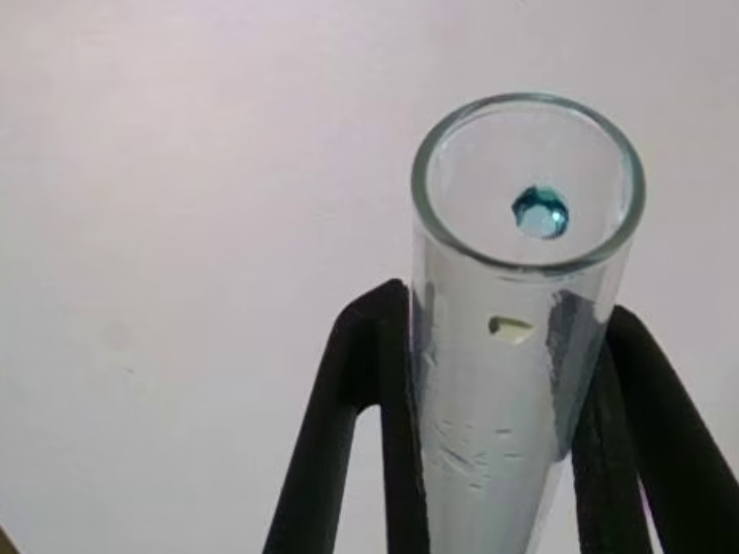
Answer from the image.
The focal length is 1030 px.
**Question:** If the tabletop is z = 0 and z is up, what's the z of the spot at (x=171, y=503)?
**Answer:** approximately 0.000 m

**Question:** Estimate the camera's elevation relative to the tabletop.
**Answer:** approximately 0.310 m

